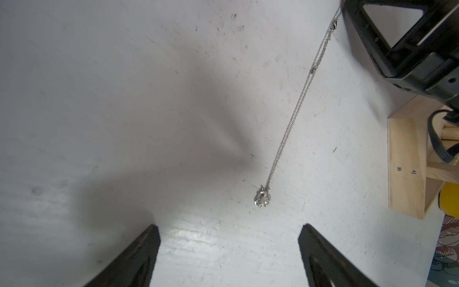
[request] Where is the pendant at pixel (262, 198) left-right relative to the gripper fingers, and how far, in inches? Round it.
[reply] right 1
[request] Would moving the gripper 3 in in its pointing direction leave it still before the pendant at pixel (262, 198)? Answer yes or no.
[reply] no
